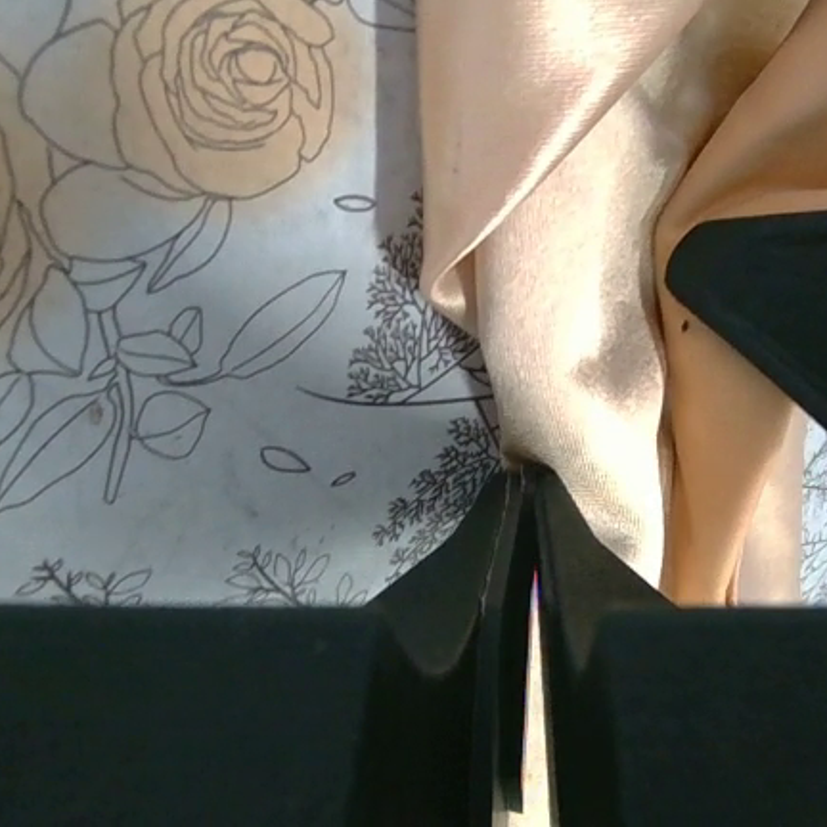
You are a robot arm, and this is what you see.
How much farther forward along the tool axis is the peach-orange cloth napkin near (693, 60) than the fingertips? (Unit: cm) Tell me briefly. Around 4.3 centimetres to go.
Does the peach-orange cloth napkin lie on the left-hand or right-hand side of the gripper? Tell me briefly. My answer: right.
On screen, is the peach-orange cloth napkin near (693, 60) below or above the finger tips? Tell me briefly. The peach-orange cloth napkin near (693, 60) appears above the finger tips in the image.
